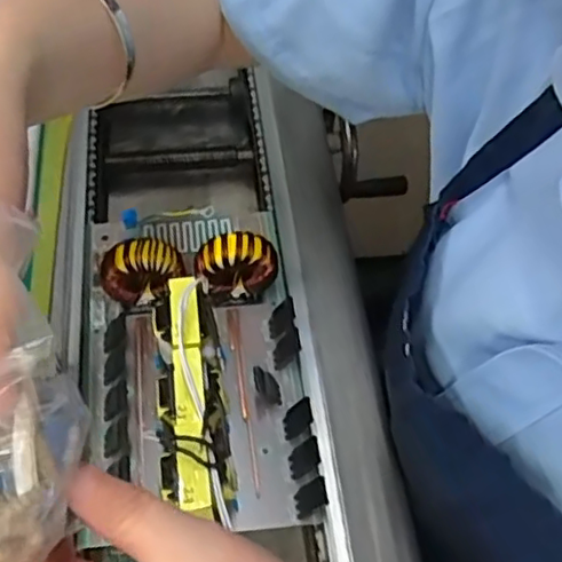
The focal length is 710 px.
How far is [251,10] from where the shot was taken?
35.2 cm

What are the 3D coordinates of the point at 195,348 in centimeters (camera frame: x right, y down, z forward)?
(-4.8, 3.8, 39.4)

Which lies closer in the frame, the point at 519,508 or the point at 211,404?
the point at 519,508

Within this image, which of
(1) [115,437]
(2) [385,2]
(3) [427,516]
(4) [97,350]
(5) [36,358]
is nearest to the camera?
(5) [36,358]

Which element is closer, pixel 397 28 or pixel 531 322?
pixel 531 322

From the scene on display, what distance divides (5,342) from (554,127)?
20.4 centimetres

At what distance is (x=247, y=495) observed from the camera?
39.6cm

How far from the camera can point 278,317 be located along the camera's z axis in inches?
17.95

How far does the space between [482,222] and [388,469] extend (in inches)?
6.44

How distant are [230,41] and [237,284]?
0.15 meters

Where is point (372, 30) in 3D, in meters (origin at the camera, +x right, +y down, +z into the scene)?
(0.040, -0.110, 0.318)

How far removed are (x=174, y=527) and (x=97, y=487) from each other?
2.7 cm

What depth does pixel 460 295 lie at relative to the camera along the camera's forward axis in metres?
0.29

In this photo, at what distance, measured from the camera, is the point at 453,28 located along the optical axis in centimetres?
29.4

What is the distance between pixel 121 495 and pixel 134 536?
0.54 inches

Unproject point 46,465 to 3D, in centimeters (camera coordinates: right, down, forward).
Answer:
(-6.8, 5.3, 20.0)

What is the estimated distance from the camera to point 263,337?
45.8cm

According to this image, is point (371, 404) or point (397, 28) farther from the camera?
point (371, 404)

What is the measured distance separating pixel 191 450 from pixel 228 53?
0.704 feet

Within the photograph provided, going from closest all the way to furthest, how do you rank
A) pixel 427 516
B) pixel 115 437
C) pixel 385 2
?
pixel 385 2 → pixel 427 516 → pixel 115 437

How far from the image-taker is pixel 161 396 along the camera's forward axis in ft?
1.25

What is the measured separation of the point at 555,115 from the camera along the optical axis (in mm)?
263

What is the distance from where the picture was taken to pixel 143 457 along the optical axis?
0.41m
